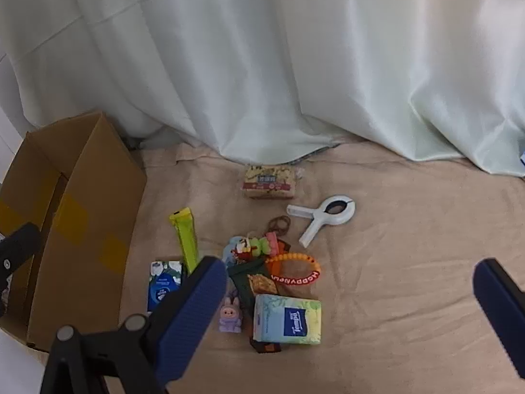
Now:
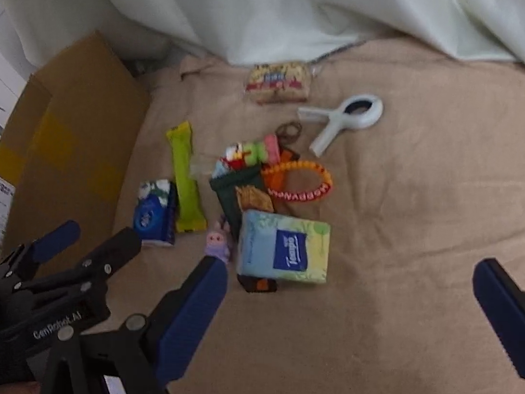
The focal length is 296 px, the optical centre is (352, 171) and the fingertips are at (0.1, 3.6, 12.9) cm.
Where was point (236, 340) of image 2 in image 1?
[250, 389]
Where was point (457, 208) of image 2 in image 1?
[413, 284]
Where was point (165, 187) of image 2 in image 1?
[177, 268]
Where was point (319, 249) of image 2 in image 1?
[314, 320]
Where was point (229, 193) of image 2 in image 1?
[243, 280]
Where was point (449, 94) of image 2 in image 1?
[406, 193]
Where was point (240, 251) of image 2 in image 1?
[256, 324]
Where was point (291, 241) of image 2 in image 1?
[295, 315]
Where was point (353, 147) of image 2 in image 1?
[333, 239]
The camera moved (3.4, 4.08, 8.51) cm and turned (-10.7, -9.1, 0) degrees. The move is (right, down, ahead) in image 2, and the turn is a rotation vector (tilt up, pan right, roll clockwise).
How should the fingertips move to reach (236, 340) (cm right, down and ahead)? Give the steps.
Match in image 1: (250, 389)
Lens distortion: too large to triangulate
Depth ≈ 22.0 cm
Right of the camera ≈ -10.4 cm
Down from the camera ≈ 15.2 cm
Offset = (right, down, depth) - fingertips = (-10.4, 15.2, 22.0) - (0.1, 3.6, 12.9) = (-10.5, 11.6, 9.1) cm
Between the fingers? no
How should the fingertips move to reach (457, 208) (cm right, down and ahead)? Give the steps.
Match in image 1: (413, 284)
Lens distortion: too large to triangulate
Depth ≈ 25.8 cm
Right of the camera ≈ 9.6 cm
Down from the camera ≈ 3.4 cm
Offset = (right, down, depth) - fingertips = (9.6, 3.4, 25.8) - (0.1, 3.6, 12.9) = (9.5, -0.2, 12.9) cm
Between the fingers? no
